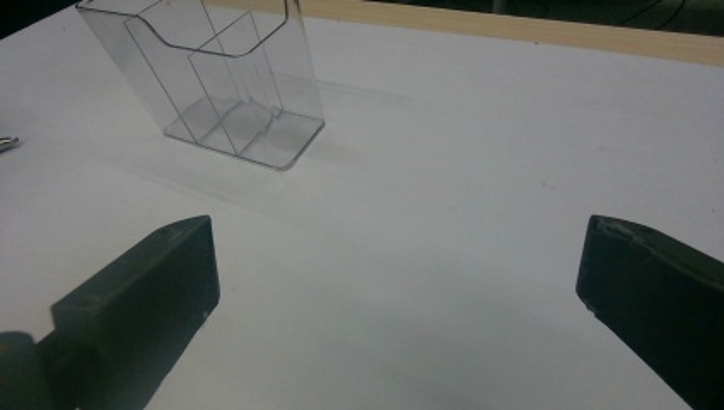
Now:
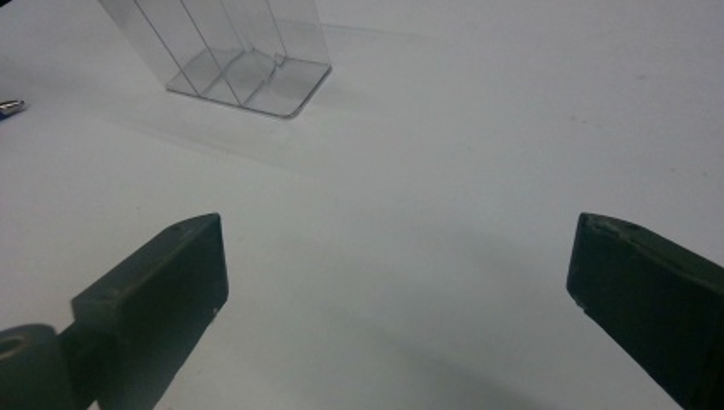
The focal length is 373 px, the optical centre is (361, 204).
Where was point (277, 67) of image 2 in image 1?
[274, 119]
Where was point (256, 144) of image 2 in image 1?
[251, 193]
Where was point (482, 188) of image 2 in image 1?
[465, 246]
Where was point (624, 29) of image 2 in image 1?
[590, 102]
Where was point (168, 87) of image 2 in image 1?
[166, 132]
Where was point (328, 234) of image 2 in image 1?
[319, 286]
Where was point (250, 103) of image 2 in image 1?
[246, 153]
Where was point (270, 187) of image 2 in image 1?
[263, 236]
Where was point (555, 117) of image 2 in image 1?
[531, 180]
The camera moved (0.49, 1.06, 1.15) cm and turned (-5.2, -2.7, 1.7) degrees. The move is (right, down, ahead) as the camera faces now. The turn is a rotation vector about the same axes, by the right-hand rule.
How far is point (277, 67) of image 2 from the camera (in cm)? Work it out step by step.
Match in image 1: (274, 119)
Lens distortion: small
Without the rotation = (274, 119) rotated by (5.2, 2.7, -1.7) degrees = (287, 86)
Disparity in y = 86 − 67 = 19 px
Pixels from centre = 86 − 204 = -118 px
Depth = (focal length × move down − pixels from centre × move ahead) ÷ disparity = (373 × 1.06 − (-118) × 1.15) ÷ 19 = (395.38 − (-135.7)) ÷ 19 = 531.08 ÷ 19 = 28.0 cm
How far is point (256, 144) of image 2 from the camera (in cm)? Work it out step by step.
Match in image 1: (251, 193)
Lens distortion: small
Without the rotation = (251, 193) rotated by (5.2, 2.7, -1.7) degrees = (268, 162)
Disparity in y = 162 − 144 = 18 px
Pixels from centre = 162 − 204 = -42 px
Depth = (focal length × move down − pixels from centre × move ahead) ÷ disparity = (373 × 1.06 − (-42) × 1.15) ÷ 18 = (395.38 − (-48.3)) ÷ 18 = 443.68 ÷ 18 = 24.6 cm
